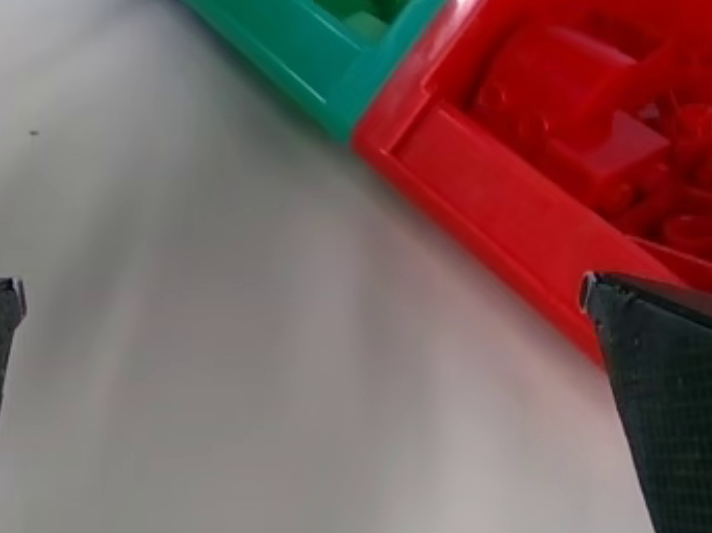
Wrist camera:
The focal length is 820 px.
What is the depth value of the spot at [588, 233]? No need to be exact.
22 cm

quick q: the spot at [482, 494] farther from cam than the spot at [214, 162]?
no

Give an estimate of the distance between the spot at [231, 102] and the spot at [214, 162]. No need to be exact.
3 cm

